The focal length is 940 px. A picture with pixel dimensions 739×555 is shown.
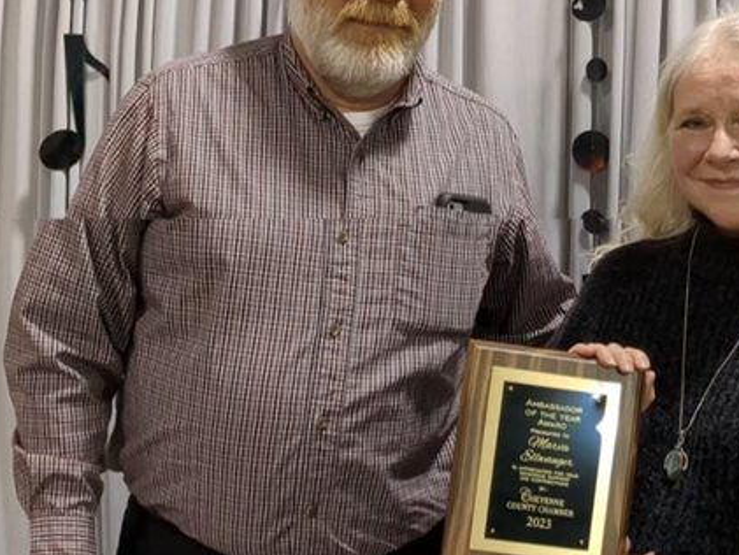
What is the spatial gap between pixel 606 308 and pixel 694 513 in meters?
0.29

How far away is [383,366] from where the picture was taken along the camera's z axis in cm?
129

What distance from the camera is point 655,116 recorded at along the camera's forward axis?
3.98 feet

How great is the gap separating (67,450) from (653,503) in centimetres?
78

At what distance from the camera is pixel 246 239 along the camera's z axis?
129cm

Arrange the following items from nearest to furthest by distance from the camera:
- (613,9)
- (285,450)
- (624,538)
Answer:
(624,538)
(285,450)
(613,9)

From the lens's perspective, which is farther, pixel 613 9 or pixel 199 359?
pixel 613 9

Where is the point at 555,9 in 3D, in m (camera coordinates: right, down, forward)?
(0.32, -0.46, 1.58)

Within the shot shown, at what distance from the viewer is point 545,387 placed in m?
1.08

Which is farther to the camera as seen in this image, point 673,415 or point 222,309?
point 222,309

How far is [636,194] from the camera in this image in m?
1.29

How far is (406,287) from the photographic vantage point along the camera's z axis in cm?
131

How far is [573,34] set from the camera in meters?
1.57

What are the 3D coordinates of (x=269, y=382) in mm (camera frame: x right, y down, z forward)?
(-129, 137, 1261)

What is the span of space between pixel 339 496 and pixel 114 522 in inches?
26.8

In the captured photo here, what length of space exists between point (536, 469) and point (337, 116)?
22.3 inches

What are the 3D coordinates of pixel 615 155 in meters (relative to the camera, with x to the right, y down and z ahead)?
(0.41, -0.20, 1.55)

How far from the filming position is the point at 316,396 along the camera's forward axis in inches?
49.6

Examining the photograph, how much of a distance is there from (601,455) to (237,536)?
0.50m

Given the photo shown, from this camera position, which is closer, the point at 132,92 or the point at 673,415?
the point at 673,415

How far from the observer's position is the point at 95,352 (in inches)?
53.1

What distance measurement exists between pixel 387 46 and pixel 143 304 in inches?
19.8

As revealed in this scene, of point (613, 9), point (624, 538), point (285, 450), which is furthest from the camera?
point (613, 9)
